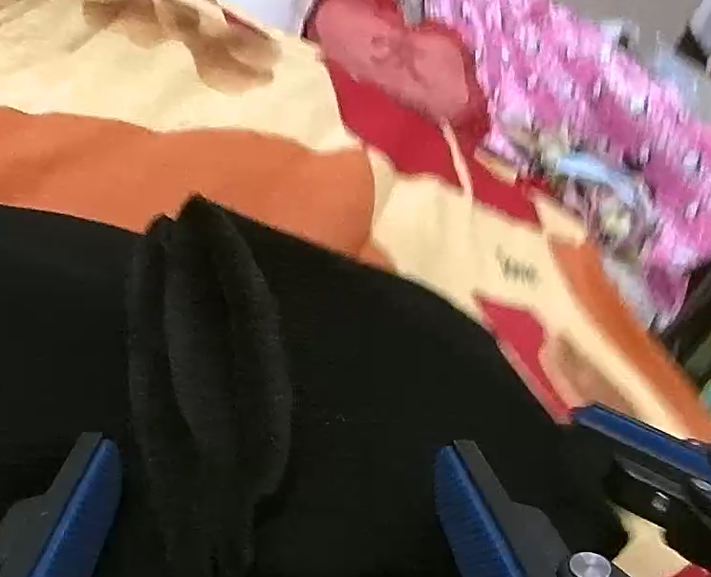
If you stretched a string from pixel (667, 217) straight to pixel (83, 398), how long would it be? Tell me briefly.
The actual distance between pixel (667, 217) and pixel (83, 398) is close to 1187 mm.

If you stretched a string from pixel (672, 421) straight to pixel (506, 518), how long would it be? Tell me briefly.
The actual distance between pixel (672, 421) and pixel (506, 518) is close to 415 mm.

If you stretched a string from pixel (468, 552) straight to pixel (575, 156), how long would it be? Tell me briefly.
The actual distance between pixel (468, 552) and pixel (575, 156) is close to 1127 mm.

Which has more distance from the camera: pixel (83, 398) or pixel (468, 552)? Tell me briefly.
Between pixel (468, 552) and pixel (83, 398), the greater distance from the camera belongs to pixel (83, 398).

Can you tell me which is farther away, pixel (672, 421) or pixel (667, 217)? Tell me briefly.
Ranking pixel (672, 421) and pixel (667, 217) by depth, the farther comes out as pixel (667, 217).

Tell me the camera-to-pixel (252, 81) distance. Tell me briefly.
Pixel (252, 81) is at a depth of 375 mm.

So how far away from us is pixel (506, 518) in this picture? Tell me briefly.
Relative to the camera, pixel (506, 518) sits at a depth of 90 mm.

